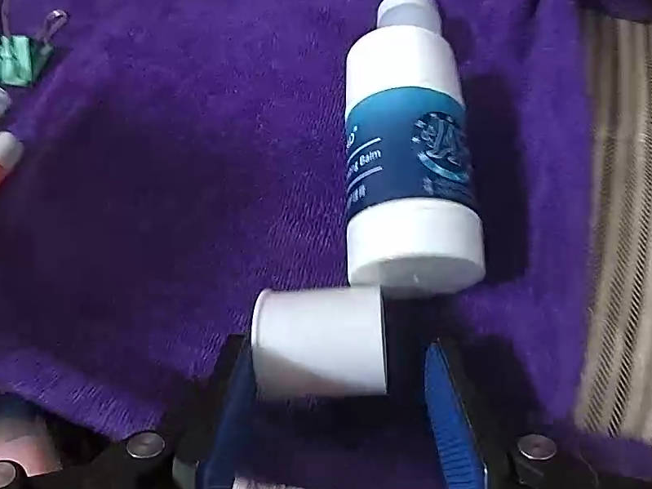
Operator: From where this photo was taken, how far away is the small white plastic cap (cm)? Digits only.
Robot: 11.6
Operator: gripper aperture needed for the small white plastic cap (cm)? Digits only.
Robot: 3.3
